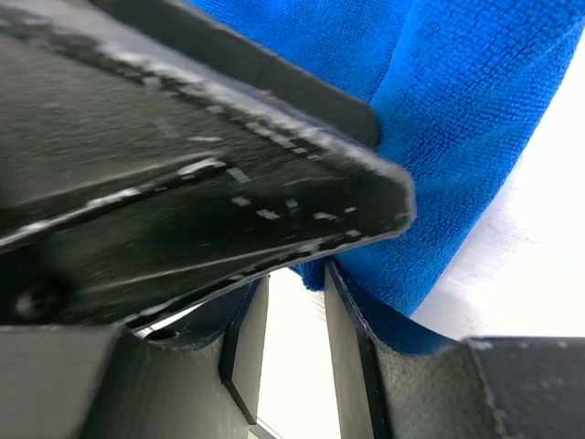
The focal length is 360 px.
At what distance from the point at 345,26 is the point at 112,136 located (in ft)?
0.365

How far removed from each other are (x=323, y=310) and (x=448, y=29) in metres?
0.122

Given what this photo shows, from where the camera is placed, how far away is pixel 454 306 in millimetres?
136

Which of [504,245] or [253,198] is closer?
[253,198]

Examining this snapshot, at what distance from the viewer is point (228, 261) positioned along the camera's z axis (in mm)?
69

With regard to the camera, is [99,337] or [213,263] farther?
[213,263]

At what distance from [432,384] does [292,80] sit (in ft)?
0.242

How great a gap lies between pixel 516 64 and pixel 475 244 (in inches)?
2.37

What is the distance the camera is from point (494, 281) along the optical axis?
0.127 meters

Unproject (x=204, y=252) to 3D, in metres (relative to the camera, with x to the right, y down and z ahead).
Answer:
(-0.018, 0.005, 0.067)

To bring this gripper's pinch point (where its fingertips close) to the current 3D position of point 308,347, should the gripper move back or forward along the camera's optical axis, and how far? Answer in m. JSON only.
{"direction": "forward", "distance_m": 0.029}

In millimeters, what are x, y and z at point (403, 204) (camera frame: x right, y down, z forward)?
(19, -4, 66)

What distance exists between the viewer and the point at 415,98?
110mm

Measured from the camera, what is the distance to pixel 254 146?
0.182 feet

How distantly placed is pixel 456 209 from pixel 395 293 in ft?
0.118

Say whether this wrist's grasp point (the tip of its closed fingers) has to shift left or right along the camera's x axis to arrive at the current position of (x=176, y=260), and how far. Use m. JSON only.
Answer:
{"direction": "left", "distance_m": 0.022}

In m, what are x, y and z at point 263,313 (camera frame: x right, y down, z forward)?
(-0.013, 0.032, 0.130)

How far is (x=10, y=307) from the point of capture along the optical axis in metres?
0.064

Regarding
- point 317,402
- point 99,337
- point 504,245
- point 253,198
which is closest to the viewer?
point 99,337

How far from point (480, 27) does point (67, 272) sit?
0.383 feet

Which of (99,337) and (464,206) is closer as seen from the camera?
(99,337)

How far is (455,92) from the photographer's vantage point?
10.4 cm

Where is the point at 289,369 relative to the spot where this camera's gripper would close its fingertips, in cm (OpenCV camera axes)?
(-0.4, 5.7, 3.8)

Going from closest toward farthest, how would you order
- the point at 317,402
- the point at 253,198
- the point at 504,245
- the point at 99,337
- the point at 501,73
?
the point at 99,337
the point at 253,198
the point at 501,73
the point at 504,245
the point at 317,402

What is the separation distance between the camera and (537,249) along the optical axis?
0.118 m

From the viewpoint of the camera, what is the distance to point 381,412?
0.061m

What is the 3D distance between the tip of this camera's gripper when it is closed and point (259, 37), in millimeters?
101
